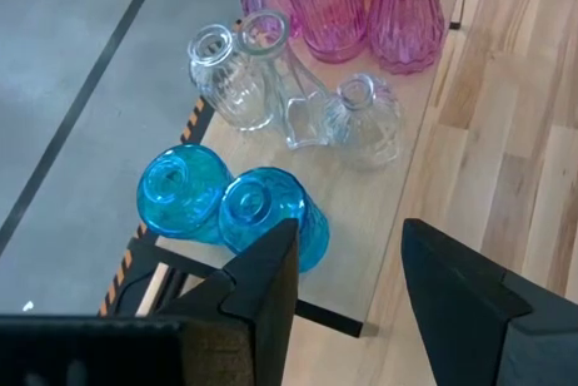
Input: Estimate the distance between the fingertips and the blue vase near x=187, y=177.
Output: 19.6 cm
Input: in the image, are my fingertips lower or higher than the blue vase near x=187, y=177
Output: lower
